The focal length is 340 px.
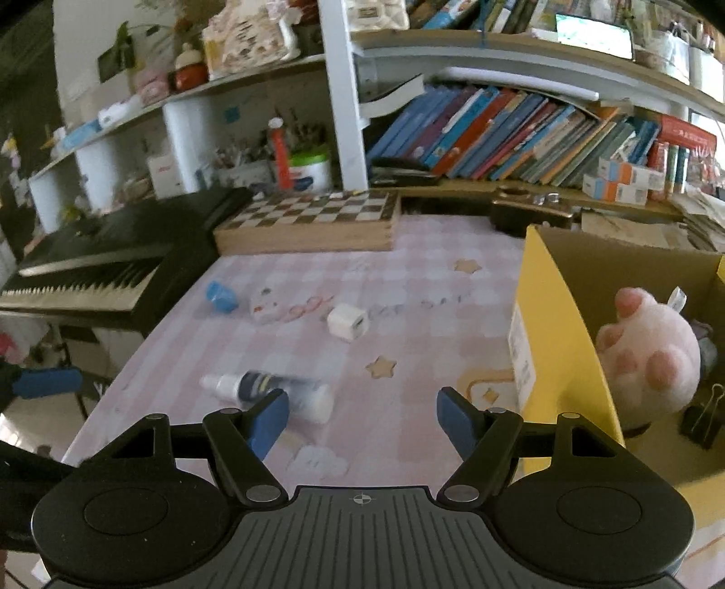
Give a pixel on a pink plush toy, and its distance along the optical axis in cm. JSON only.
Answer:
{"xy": [648, 354], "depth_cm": 13.8}

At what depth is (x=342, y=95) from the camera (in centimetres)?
46.9

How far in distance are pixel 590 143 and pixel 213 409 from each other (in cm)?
75.3

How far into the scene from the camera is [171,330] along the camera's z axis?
0.369m

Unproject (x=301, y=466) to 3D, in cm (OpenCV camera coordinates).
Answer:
(-4.6, 11.1, 22.3)

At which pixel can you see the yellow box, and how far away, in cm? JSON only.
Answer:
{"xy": [557, 325], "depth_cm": 17.3}

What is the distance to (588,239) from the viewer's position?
222 millimetres

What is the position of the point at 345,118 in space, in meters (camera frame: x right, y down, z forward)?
(-0.032, -0.321, 0.493)

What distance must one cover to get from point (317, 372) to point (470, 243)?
0.995 ft

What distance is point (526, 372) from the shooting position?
0.751 ft

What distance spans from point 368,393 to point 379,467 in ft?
0.225

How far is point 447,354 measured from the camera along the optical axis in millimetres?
300

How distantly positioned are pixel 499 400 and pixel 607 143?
23.96 inches

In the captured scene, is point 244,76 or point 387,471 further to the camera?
point 244,76

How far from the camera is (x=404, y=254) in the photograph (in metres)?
0.456

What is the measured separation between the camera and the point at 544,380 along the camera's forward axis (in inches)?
7.33

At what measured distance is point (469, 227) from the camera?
516 millimetres

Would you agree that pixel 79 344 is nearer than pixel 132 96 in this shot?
No

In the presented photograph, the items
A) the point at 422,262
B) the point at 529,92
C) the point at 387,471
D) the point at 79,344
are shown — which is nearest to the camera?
the point at 387,471
